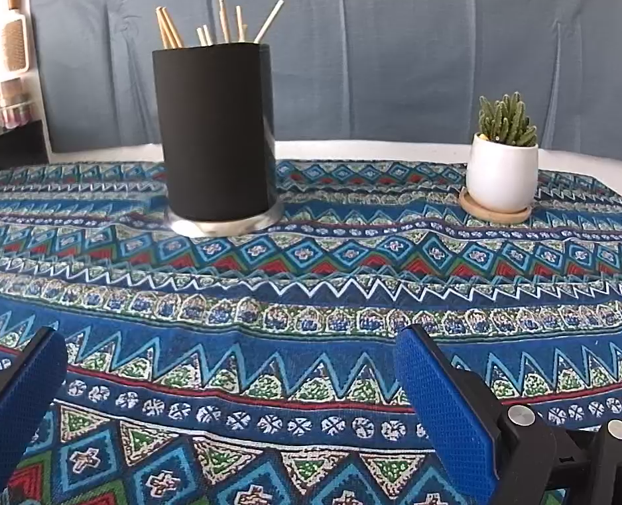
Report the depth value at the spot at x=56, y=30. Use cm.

The depth is 56.6 centimeters.

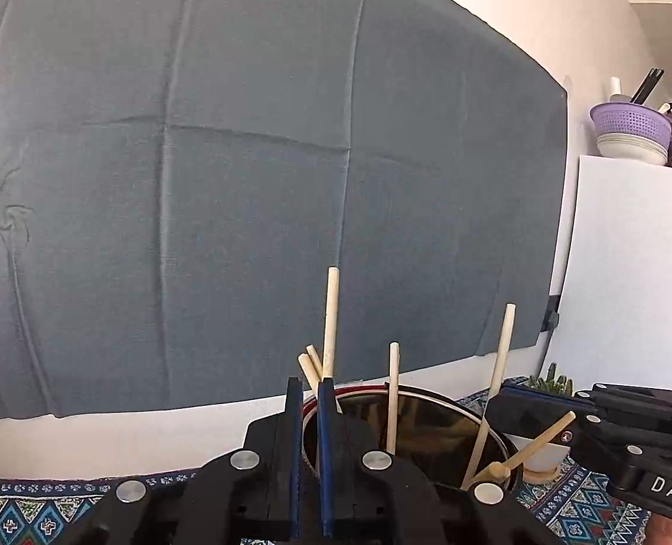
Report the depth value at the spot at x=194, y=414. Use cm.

The depth is 38.2 centimeters.

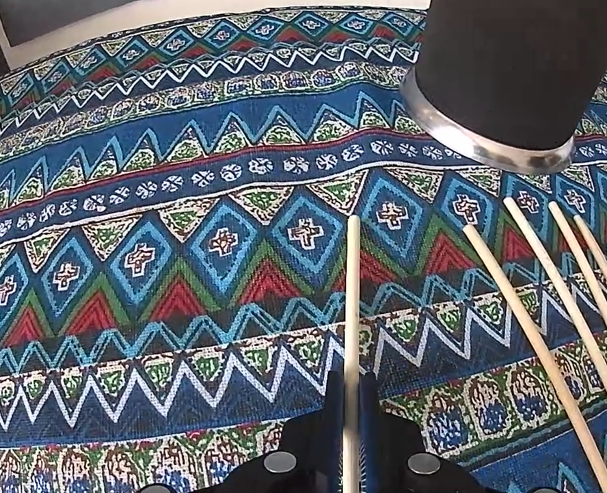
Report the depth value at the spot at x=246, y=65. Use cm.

The depth is 25.5 centimeters.

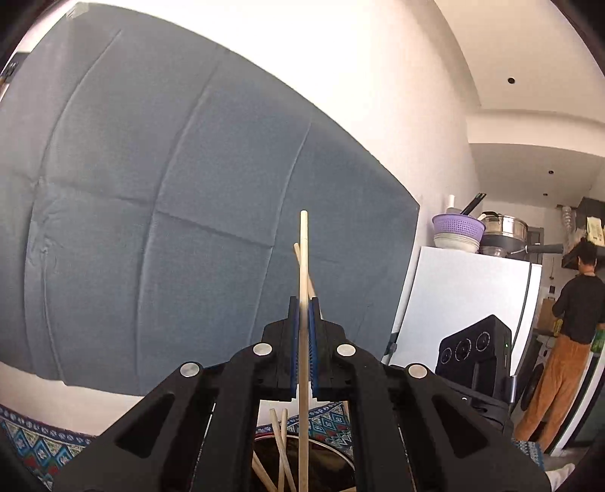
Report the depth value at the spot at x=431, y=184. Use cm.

The depth is 88.2 centimeters.

